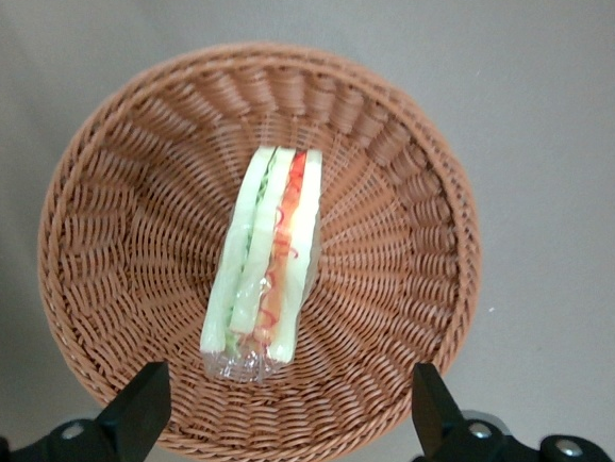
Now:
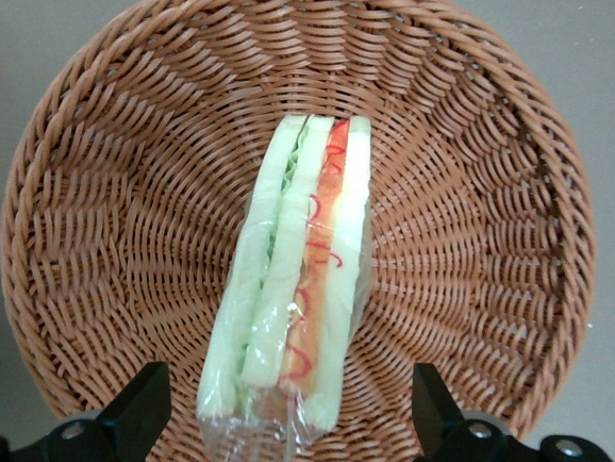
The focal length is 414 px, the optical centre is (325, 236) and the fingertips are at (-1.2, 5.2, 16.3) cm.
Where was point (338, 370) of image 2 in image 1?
[294, 323]
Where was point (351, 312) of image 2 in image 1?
[303, 288]
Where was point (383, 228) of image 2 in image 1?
[332, 232]
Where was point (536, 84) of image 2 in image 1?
[438, 132]
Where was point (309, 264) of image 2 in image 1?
[275, 255]
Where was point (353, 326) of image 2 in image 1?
[304, 297]
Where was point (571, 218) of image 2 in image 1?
[463, 227]
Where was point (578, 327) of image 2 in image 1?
[469, 305]
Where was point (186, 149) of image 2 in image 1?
[182, 170]
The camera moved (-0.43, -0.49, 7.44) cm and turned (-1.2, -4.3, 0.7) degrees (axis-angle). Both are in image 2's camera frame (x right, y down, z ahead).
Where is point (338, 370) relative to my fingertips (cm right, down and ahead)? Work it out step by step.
Match in image 1: (294, 323)
Lens distortion: small
Corrected for the turn = (294, 323) rotated by (1.2, 4.3, -0.7) degrees = (326, 314)
Disparity in y = 314 - 370 = -56 px
Pixels from centre = 314 - 236 = 78 px
Depth = (focal length × move down - pixels from centre × move ahead) / disparity = (414 × (-0.49) - 78 × 7.44) / (-56) = (-202.86 - 580.32) / (-56) = -783.18 / (-56) = 14.0 cm
Right of the camera = (x - centre x) × depth / focal length = (338 - 325) × 14.0 / 414 = 0.4 cm
Down from the camera = (y - centre y) × depth / focal length = (370 - 236) × 14.0 / 414 = 4.5 cm
From the fingertips = (right, down, depth) - fingertips = (0.4, 4.5, 14.0) - (-1.2, 5.2, 16.3) = (1.6, -0.7, -2.3) cm
Between the fingers? maybe
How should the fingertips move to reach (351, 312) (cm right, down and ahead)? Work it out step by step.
Match in image 1: (303, 288)
Lens distortion: small
Corrected for the turn = (303, 288) rotated by (1.2, 4.3, -0.7) degrees = (335, 279)
Disparity in y = 279 - 312 = -33 px
Pixels from centre = 279 - 236 = 43 px
Depth = (focal length × move down - pixels from centre × move ahead) / disparity = (414 × (-0.49) - 43 × 7.44) / (-33) = (-202.86 - 319.92) / (-33) = -522.78 / (-33) = 15.8 cm
Right of the camera = (x - centre x) × depth / focal length = (351 - 325) × 15.8 / 414 = 1.0 cm
Down from the camera = (y - centre y) × depth / focal length = (312 - 236) × 15.8 / 414 = 2.9 cm
From the fingertips = (right, down, depth) - fingertips = (1.0, 2.9, 15.8) - (-1.2, 5.2, 16.3) = (2.2, -2.3, -0.5) cm
Between the fingers? no
